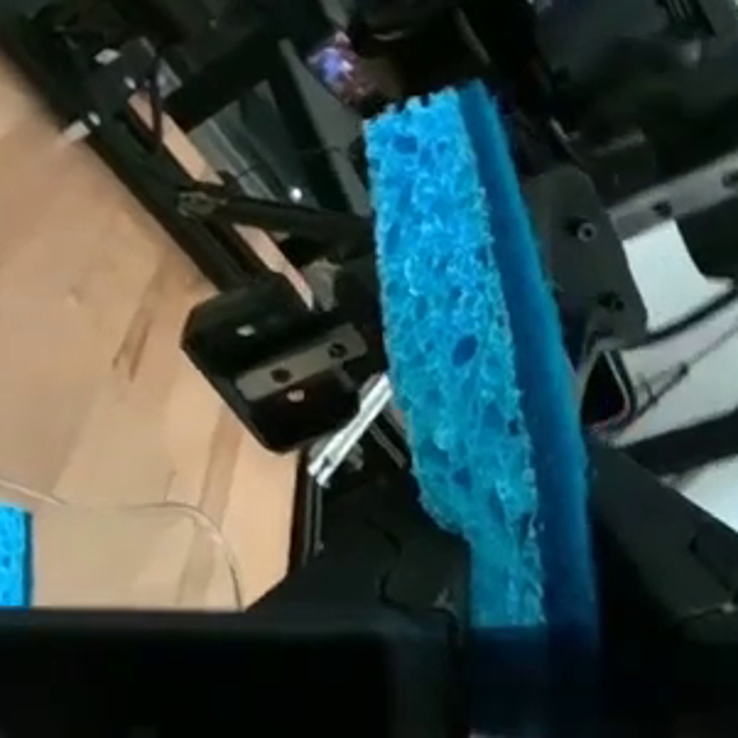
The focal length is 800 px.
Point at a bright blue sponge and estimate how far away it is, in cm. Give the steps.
Location: (481, 366)
Edge pixels: (395, 396), (561, 354)
Apparent size = √((561 - 395)² + (396 - 354)²) = 171 px
Actual size ≈ 1.7 cm
Distance from the camera = focal length · actual size / apparent size = 800 · 1.7 / 171 = 8.0 cm
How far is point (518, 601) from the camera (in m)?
0.069
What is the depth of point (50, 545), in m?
0.393
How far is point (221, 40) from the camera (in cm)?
125.8
